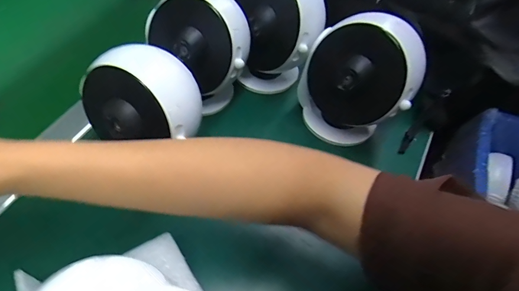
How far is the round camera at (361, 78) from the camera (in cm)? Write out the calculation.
Endpoints: (358, 13), (358, 144)
Real size ≈ 13.8 cm
Apparent size = 144 - 13 = 131 px
Focal length ≈ 330 px
Depth = focal length × real size / apparent size = 330 × 13.8 / 131 = 34.8 cm
